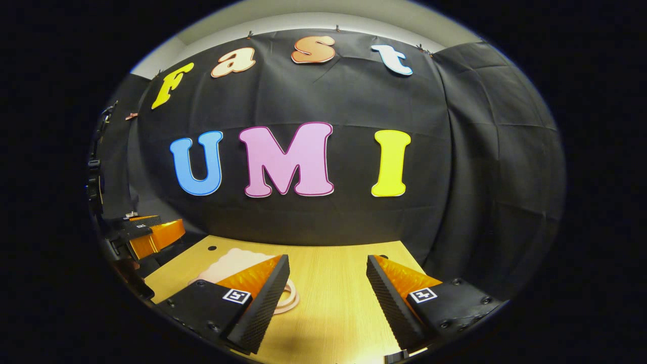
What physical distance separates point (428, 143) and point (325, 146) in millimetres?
490

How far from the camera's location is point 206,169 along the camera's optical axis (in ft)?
1.763

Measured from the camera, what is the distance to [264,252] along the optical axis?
2.217 feet

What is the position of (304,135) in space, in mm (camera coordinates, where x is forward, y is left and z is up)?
(556, 72, 210)

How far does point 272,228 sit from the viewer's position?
0.690 meters

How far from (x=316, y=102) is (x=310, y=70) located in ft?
0.607

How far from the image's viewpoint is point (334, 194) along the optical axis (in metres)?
0.636

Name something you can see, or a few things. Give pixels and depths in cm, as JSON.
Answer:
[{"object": "seemingly wooden table", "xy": [333, 303], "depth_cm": 39.0}]

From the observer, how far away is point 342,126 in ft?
1.861

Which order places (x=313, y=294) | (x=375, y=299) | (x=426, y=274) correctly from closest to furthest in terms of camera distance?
(x=375, y=299), (x=313, y=294), (x=426, y=274)

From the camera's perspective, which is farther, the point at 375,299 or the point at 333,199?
the point at 333,199

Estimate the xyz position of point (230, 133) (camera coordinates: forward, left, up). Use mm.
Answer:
(521, 365, 236)

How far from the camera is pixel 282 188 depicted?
605 millimetres

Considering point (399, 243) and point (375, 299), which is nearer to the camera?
point (375, 299)

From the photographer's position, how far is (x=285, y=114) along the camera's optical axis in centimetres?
53.3

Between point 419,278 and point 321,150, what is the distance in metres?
0.549

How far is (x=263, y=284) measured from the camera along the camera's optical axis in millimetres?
85

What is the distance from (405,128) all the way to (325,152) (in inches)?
14.61
